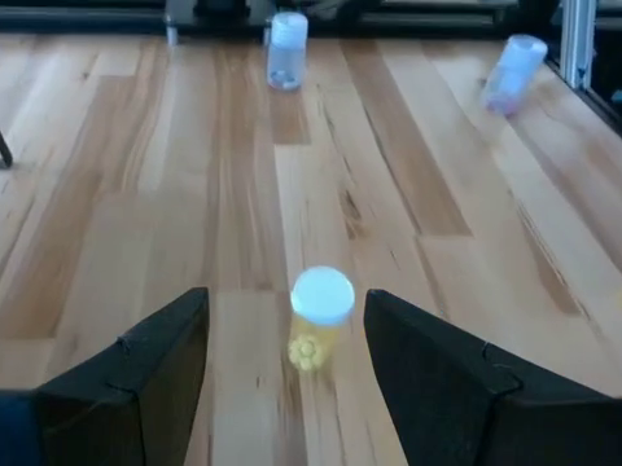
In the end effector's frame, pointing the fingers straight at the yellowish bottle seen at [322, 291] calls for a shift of 1.8 cm to the right and 3.0 cm down.
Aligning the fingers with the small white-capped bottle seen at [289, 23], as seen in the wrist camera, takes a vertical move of 10.6 cm up.
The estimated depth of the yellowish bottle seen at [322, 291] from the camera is 18.4 cm.
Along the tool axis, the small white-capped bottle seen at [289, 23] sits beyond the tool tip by 31.7 cm.
